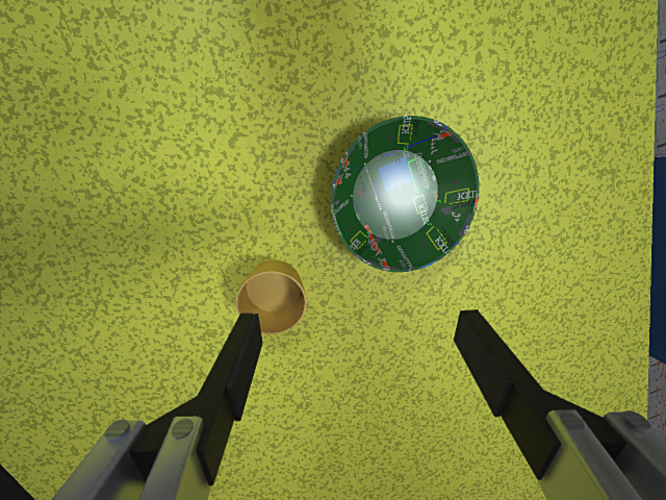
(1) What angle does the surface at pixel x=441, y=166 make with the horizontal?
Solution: roughly 49 deg
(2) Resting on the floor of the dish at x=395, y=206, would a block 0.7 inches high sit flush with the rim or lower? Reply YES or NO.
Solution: YES
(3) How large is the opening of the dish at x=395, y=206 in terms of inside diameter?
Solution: roughly 5.4 inches
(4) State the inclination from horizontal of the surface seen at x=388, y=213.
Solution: roughly 0 deg
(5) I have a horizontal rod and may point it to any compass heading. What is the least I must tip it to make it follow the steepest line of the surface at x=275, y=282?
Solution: roughly 0 deg
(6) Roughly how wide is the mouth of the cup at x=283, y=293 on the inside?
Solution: roughly 2.4 inches
